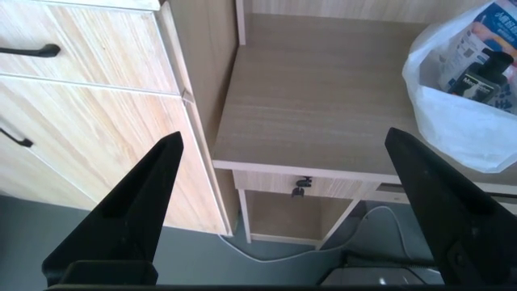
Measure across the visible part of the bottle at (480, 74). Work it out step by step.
Actual size ≈ 6.1 cm
Edge pixels: (470, 65), (498, 90)
Apparent size = sqrt((498 - 470)^2 + (90 - 65)^2) = 38 px
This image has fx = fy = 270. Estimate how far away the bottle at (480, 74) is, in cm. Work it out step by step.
Distance = focal length * actual size / apparent size = 270 * 6.1 / 38 = 43.3 cm
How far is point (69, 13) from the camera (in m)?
0.31
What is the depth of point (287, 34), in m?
0.68
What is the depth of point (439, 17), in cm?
69.5
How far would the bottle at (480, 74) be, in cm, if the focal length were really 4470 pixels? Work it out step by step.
Distance = focal length * actual size / apparent size = 4470 * 6.1 / 38 = 717.6 cm
